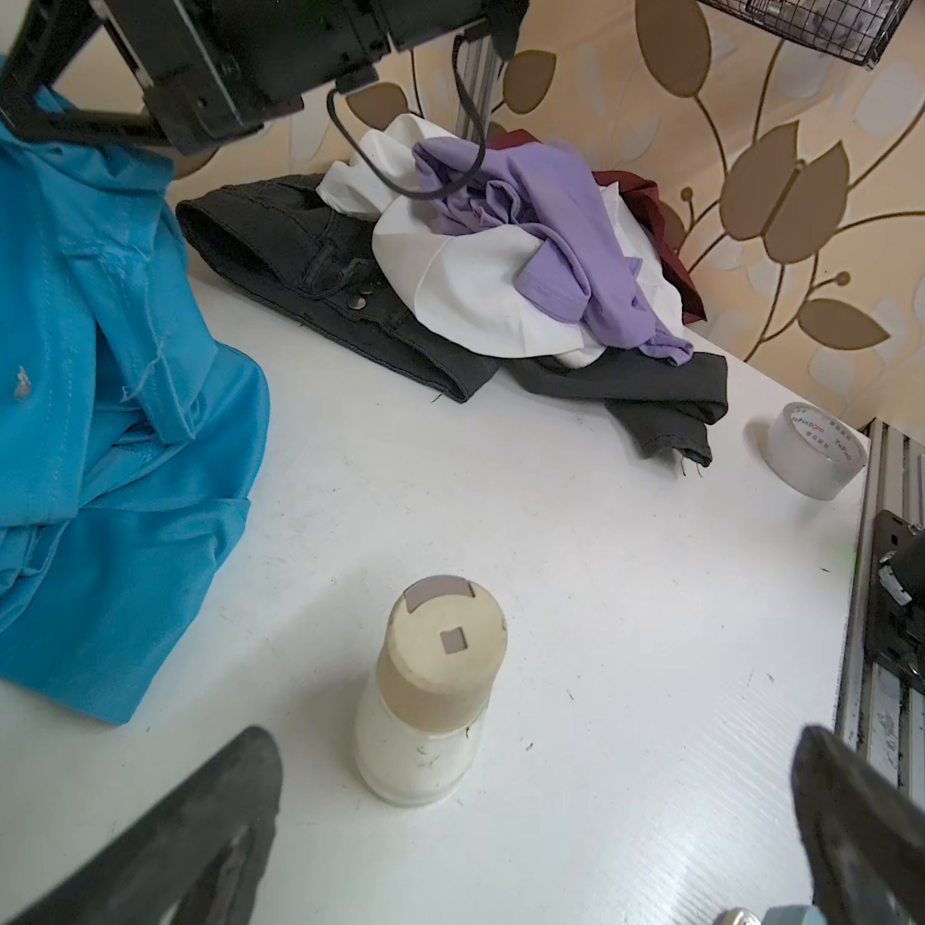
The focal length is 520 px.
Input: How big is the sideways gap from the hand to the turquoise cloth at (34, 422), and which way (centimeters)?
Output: left 22.4
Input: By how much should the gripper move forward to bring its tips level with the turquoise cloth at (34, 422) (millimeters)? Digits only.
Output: 155
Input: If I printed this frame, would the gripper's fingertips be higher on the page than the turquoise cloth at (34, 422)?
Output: no
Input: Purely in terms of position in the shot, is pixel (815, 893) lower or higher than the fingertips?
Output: lower
